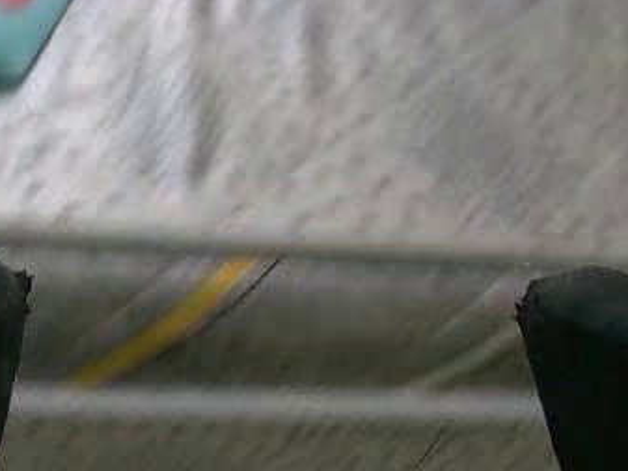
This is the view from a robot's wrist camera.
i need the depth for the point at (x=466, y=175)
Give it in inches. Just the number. 15.1
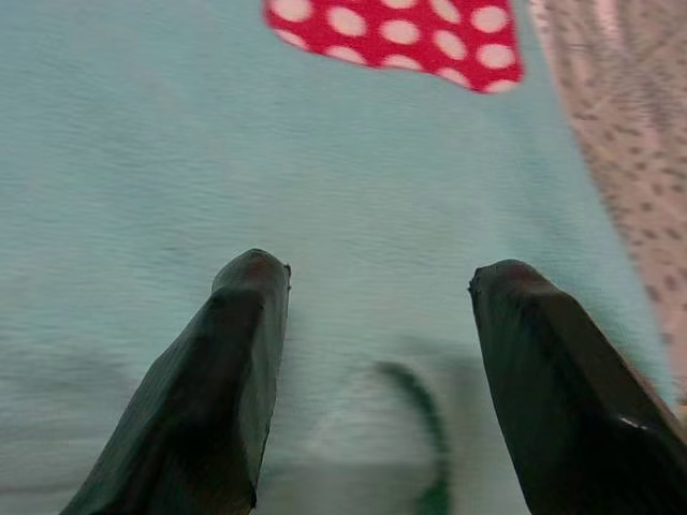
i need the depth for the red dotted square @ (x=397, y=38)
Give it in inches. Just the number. 7.3
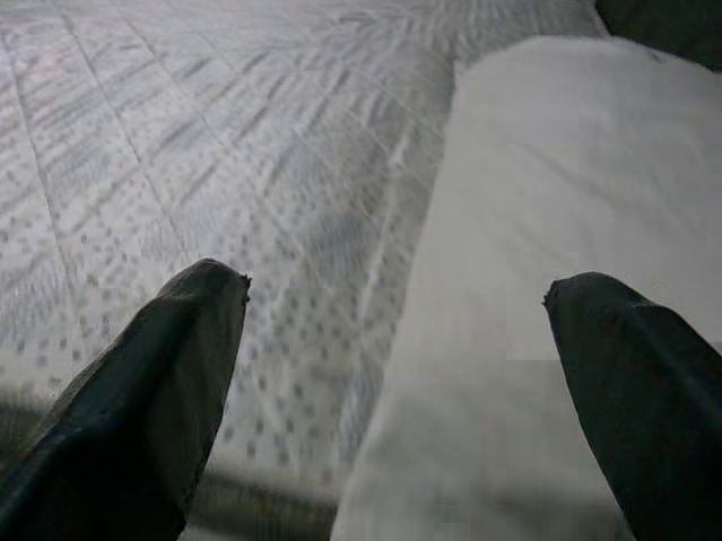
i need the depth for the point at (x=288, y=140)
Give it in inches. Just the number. 23.2
